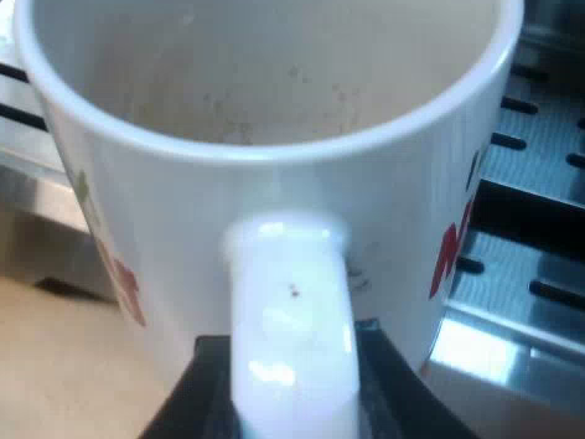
Question: For my depth test, please say which of the spot at pixel (283,120) and the spot at pixel (491,146) is the farther object. Use a full sentence.
Answer: When the spot at pixel (283,120) and the spot at pixel (491,146) are compared by camera distance, the farther is the spot at pixel (491,146).

Question: For my depth test, please say which of the spot at pixel (89,143) and the spot at pixel (37,273) is the farther object. Use a full sentence.
Answer: When the spot at pixel (89,143) and the spot at pixel (37,273) are compared by camera distance, the farther is the spot at pixel (37,273).

Question: For my depth test, please say which of the spot at pixel (341,127) and the spot at pixel (219,299) is the farther object. Use a full sentence.
Answer: When the spot at pixel (341,127) and the spot at pixel (219,299) are compared by camera distance, the farther is the spot at pixel (341,127).

Question: What's the camera's distance to the spot at pixel (320,303), in mm? Use a full sentence.
Answer: Measured from the camera, the spot at pixel (320,303) is 102 mm away.

